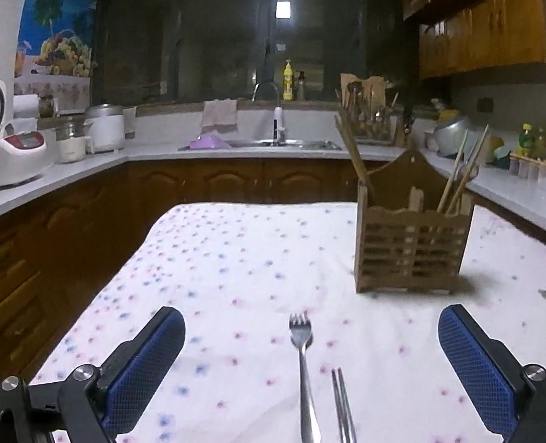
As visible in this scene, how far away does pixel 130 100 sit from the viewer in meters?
2.029

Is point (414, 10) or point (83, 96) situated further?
point (83, 96)

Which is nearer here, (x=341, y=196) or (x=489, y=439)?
(x=489, y=439)

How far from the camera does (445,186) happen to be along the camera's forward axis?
0.386 metres

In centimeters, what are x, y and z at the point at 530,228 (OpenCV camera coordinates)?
(61.7, 1.7, 55.9)

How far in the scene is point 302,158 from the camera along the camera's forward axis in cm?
140.3

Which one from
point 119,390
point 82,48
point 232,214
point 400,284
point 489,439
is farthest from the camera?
point 82,48

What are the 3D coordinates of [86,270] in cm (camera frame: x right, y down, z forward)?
(-78.7, 20.0, 111.8)

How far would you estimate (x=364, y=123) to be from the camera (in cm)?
167.6

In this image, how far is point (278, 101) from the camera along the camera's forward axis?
1810 millimetres

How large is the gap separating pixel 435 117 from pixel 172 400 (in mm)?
2105

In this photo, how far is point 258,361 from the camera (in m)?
0.277

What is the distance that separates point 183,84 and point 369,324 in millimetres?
2136

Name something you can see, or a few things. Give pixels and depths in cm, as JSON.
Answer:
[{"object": "fork", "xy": [304, 372], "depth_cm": 26.3}, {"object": "desk", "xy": [233, 251], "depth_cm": 51.2}]

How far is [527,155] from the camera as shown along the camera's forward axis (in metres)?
0.990

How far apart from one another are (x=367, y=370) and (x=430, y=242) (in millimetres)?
186

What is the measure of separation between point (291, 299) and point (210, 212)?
375 mm

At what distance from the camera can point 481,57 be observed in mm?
1029
